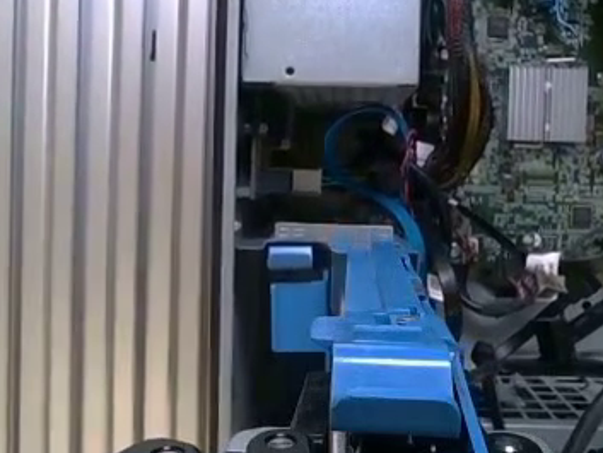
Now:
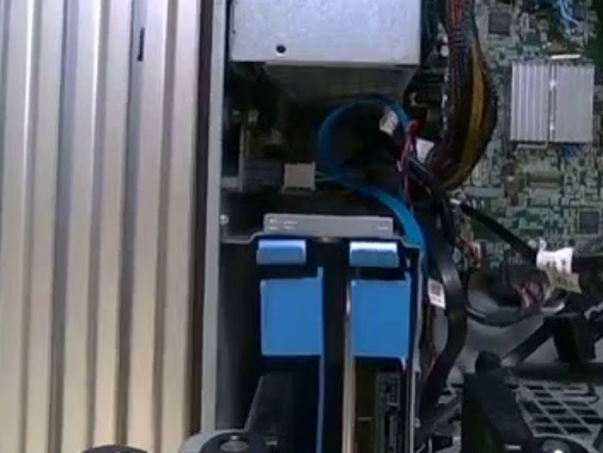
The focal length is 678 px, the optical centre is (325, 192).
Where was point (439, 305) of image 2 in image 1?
[438, 299]
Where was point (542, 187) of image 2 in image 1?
[537, 184]
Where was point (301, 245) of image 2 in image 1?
[308, 251]
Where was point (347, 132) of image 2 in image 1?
[351, 135]
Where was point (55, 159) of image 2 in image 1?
[72, 157]
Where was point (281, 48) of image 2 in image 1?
[289, 70]
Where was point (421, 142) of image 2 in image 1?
[421, 146]
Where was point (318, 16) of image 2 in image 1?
[324, 39]
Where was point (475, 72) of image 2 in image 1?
[473, 81]
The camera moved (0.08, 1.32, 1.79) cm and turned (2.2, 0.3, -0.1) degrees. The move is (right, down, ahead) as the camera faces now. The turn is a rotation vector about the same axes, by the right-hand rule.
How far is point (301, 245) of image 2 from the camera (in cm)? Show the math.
Match in image 1: (308, 251)
Lens distortion: small
With the camera's turn undone = (308, 251) rotated by (-2.2, -0.3, 0.1) degrees = (304, 277)
Shift in y = 277 - 245 = 32 px
Pixels from centre = 277 - 192 = 85 px
Depth = (focal length * move down - pixels from centre * move ahead) / shift = (678 * 1.32 - 85 * 1.79) / 32 = (894.96 - 152.15) / 32 = 742.81 / 32 = 23.2 cm
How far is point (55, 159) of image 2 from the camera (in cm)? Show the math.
Match in image 1: (72, 157)
Lens distortion: small
With the camera's turn undone = (72, 157) rotated by (-2.2, -0.3, 0.1) degrees = (68, 183)
Shift in y = 183 - 159 = 24 px
Pixels from centre = 183 - 192 = -9 px
Depth = (focal length * move down - pixels from centre * move ahead) / shift = (678 * 1.32 - (-9) * 1.79) / 24 = (894.96 - (-16.11)) / 24 = 911.07 / 24 = 38.0 cm
